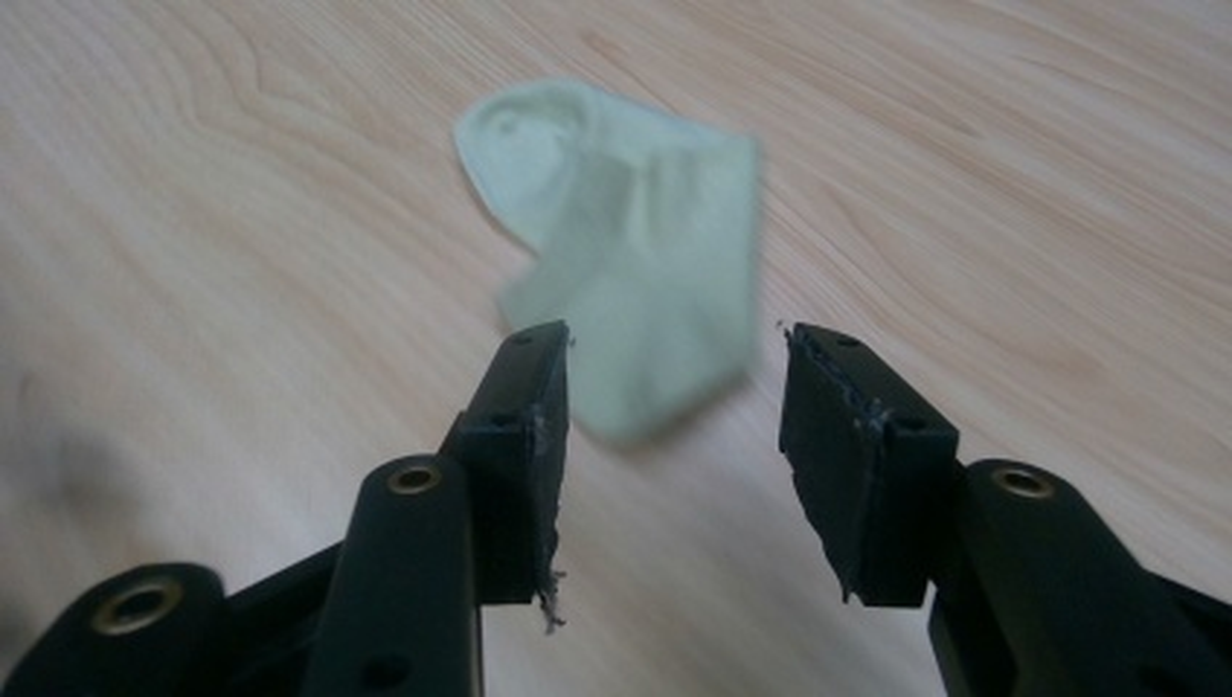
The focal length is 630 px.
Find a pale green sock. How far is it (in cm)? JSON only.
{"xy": [617, 184], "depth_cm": 21.6}
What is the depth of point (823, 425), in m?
0.088
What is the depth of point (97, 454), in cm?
18.0
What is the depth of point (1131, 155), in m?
0.222
